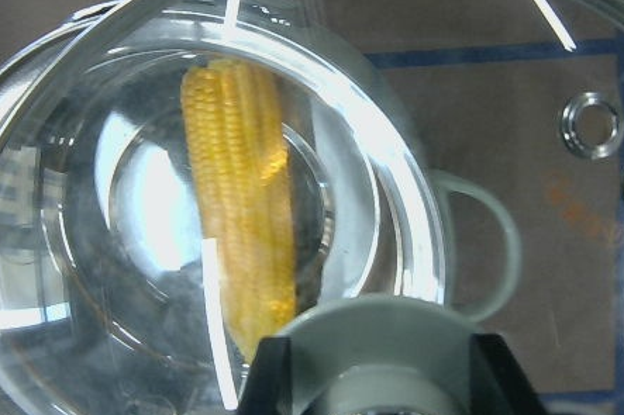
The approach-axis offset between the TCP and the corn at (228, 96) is 0.12 meters.
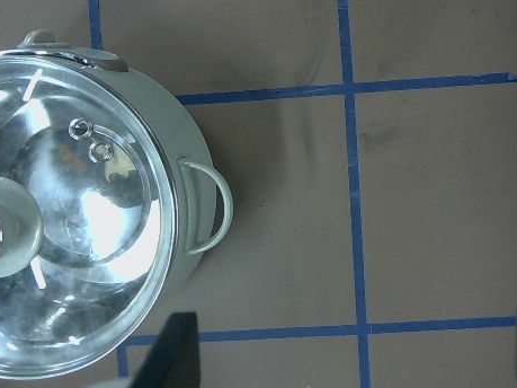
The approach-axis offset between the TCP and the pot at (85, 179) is 0.31 meters.
